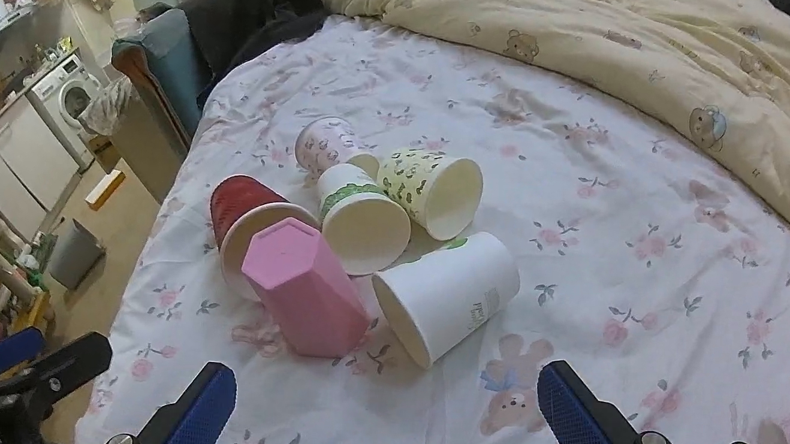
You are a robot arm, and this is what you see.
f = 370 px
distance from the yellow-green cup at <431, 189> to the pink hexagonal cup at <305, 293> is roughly 12.4 cm
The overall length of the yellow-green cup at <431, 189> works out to 8.7 cm.
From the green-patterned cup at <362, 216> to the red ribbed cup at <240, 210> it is 9.5 cm.
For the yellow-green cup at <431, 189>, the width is 5.9 cm.
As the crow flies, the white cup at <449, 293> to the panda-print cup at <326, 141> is 20.7 cm.
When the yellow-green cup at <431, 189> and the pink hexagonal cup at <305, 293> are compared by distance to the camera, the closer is the pink hexagonal cup.
